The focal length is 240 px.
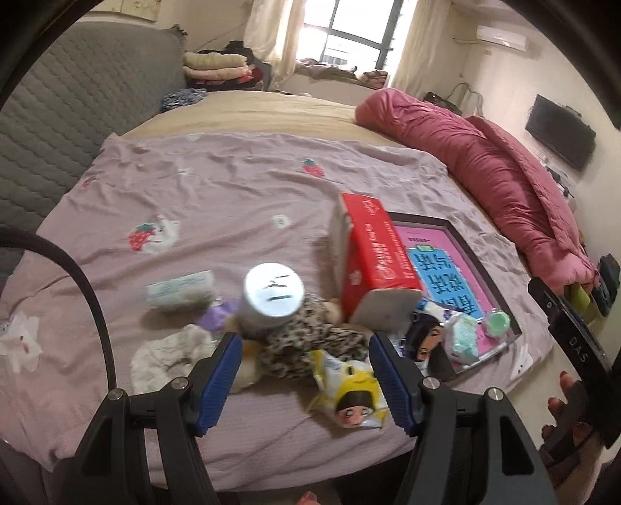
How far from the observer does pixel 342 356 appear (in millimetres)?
219

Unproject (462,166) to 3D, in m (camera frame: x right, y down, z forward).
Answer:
(0.635, -0.430, 0.758)

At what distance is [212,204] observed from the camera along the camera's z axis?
1.283ft

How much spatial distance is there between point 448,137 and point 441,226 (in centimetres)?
64.5

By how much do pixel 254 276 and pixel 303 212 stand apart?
262 millimetres

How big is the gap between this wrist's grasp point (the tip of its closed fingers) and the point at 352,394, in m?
0.106

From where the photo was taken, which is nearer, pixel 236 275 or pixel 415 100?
pixel 236 275

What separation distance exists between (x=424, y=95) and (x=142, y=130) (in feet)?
11.186

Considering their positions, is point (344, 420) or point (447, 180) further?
point (447, 180)

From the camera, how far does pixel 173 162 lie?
1.486ft

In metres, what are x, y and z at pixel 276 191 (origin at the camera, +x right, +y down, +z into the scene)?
(-0.061, -0.155, 0.446)

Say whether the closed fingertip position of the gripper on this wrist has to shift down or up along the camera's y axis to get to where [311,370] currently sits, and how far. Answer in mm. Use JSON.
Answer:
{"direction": "down", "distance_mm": 53}

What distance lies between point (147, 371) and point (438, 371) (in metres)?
0.329

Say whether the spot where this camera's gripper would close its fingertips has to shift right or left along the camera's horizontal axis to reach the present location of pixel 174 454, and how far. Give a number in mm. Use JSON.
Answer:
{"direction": "left", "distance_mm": 35}

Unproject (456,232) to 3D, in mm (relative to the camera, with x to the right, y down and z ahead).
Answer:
(327, -84, 445)

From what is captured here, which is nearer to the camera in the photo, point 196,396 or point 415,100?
point 196,396

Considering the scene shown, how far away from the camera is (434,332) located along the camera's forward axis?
230 millimetres

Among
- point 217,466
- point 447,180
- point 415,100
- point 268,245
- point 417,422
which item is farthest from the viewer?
point 415,100

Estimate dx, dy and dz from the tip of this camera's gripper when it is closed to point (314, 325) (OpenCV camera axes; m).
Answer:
(0.007, 0.013, 0.077)

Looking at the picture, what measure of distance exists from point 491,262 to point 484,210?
396 millimetres

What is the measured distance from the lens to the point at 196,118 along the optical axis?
2.424 feet

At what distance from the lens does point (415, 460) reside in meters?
0.044

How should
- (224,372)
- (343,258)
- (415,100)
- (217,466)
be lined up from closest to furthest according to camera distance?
(224,372), (217,466), (343,258), (415,100)

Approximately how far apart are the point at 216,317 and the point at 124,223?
0.265 metres

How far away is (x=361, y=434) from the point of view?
20.2cm

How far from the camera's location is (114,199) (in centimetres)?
34.2

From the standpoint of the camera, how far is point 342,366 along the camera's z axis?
0.640 ft
